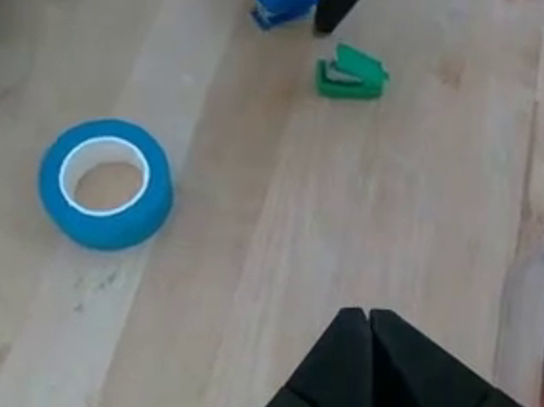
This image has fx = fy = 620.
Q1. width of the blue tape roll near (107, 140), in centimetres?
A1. 6 centimetres

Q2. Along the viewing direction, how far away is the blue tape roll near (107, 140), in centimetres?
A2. 31 centimetres

